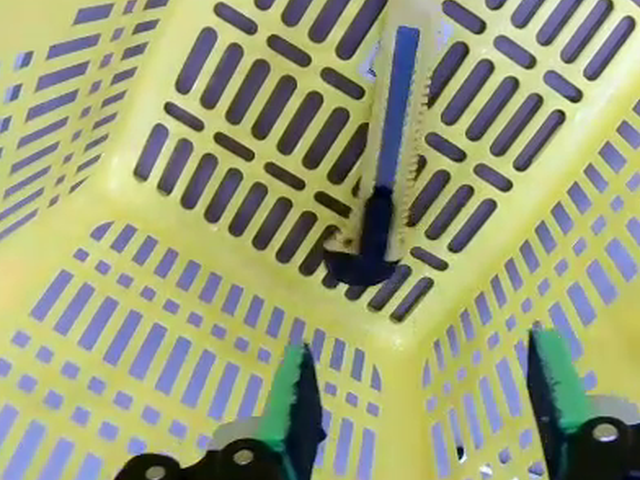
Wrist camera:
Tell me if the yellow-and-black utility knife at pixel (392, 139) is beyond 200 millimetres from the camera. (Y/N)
Y
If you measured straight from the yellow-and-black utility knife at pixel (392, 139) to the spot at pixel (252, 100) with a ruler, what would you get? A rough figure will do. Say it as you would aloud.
sixty-six millimetres
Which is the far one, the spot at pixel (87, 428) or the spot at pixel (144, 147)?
the spot at pixel (144, 147)
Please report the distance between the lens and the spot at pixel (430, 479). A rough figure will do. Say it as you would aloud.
two hundred fifty-two millimetres
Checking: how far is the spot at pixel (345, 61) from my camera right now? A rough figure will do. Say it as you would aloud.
two hundred forty-eight millimetres
